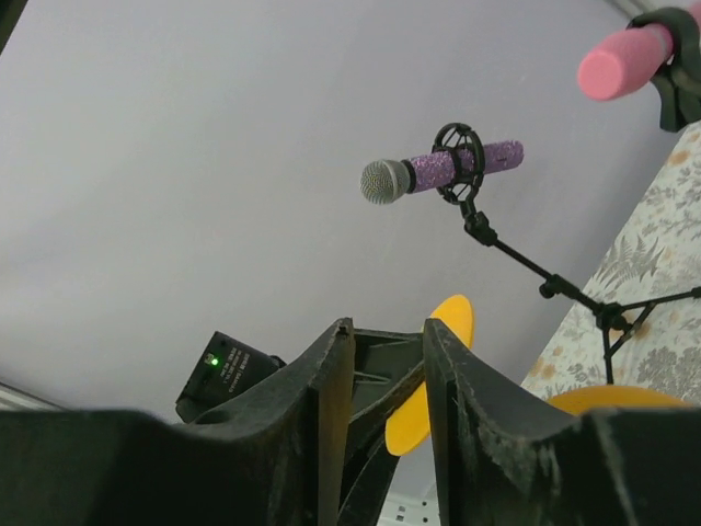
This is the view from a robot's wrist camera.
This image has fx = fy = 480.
**Question:** Is the spot at pixel (484,59) or is the spot at pixel (362,452) the farther one from the camera?
**Answer:** Comparing how far the spot at pixel (484,59) and the spot at pixel (362,452) are from the camera, the farther is the spot at pixel (484,59).

**Question:** Let me know whether the spot at pixel (393,499) is farther from the camera than 45 inches.
**Answer:** No.

**Question:** How far away does the spot at pixel (416,25) sit from the point where this was shot?
**Answer:** In this image, the depth of the spot at pixel (416,25) is roughly 28.2 inches.

**Question:** I'm wondering how far the spot at pixel (393,499) is from the spot at pixel (367,475).
**Answer:** Taking depth into account, the spot at pixel (367,475) and the spot at pixel (393,499) are 14.4 inches apart.

**Question:** I'm wondering how far the spot at pixel (484,59) is from the spot at pixel (523,322).
**Answer:** The real-world distance between the spot at pixel (523,322) and the spot at pixel (484,59) is approximately 17.6 inches.

**Question:** Which sits further from the lens, the spot at pixel (351,189) or the spot at pixel (367,475)?
**Answer:** Out of the spot at pixel (367,475) and the spot at pixel (351,189), the one further from the camera is the spot at pixel (351,189).

